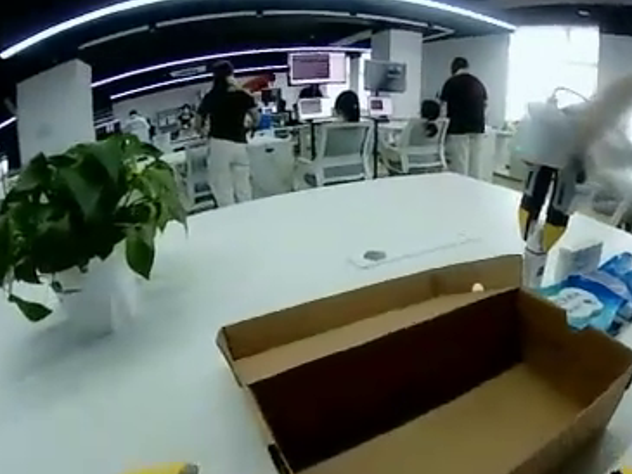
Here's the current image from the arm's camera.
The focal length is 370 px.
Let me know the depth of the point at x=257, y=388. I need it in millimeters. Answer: ~250 mm.
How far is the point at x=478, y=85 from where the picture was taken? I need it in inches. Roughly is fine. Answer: ~121 in.
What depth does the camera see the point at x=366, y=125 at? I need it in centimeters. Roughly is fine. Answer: ~280 cm.
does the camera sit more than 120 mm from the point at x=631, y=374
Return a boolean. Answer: True
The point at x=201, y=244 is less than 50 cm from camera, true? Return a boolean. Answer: False
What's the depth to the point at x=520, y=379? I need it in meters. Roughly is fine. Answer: ~0.32 m.
